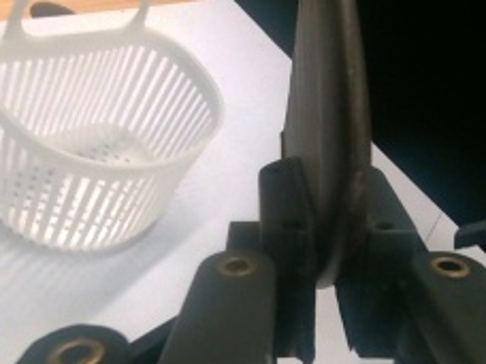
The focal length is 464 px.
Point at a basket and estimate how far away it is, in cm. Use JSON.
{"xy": [97, 148], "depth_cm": 34.0}
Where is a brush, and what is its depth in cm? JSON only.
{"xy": [324, 137], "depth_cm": 8.5}
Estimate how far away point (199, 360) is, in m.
0.06
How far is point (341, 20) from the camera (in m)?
0.08
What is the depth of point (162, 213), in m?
0.34
